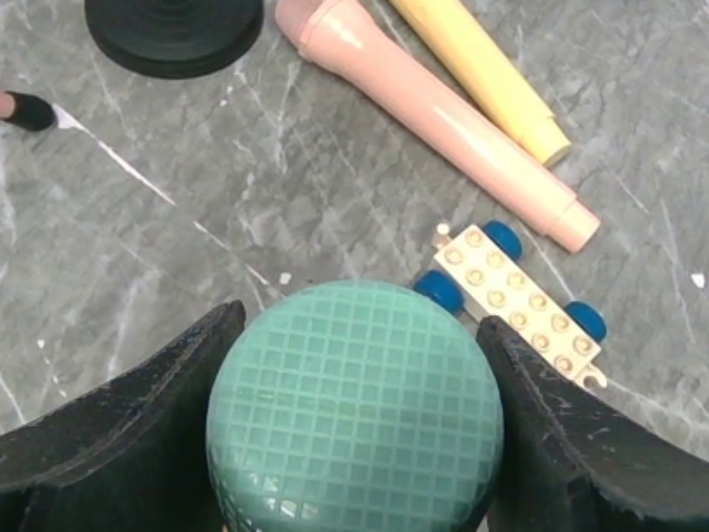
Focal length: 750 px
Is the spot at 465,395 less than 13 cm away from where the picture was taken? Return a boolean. true
